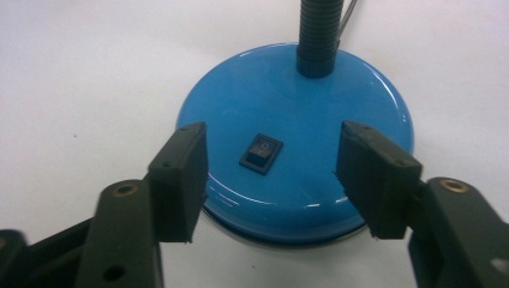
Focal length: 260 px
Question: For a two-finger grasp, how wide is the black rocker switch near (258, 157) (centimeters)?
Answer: Roughly 1.4 centimeters.

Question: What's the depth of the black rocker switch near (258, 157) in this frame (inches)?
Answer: Roughly 5.1 inches.

